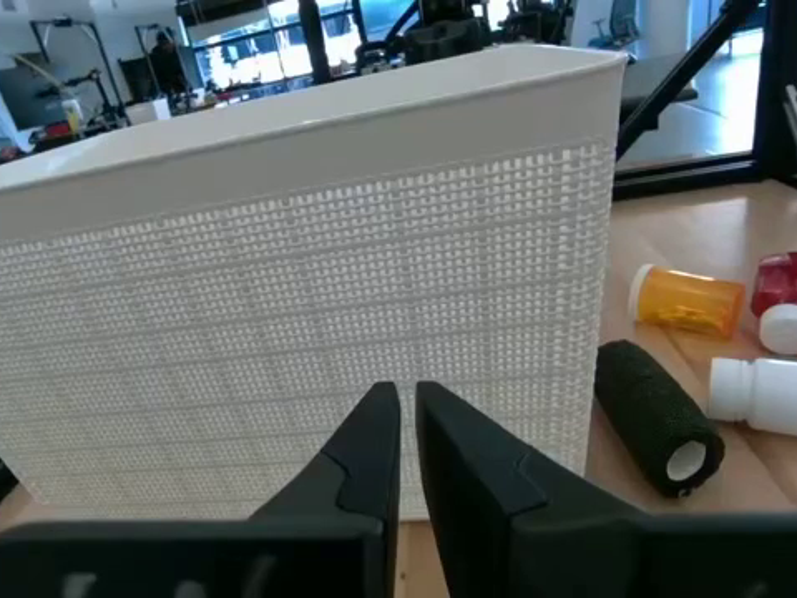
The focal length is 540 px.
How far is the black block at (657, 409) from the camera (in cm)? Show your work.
Real size ≈ 4.5 cm
Endpoints: (619, 439), (683, 389)
Size in the image = √((683 − 619)² + (439 − 389)²) = 81 px
Distance = focal length × real size ÷ size in the image = 540 × 4.5 ÷ 81 = 30.0 cm
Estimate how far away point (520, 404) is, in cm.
23.9
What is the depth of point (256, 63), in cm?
439.1
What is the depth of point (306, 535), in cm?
3.5
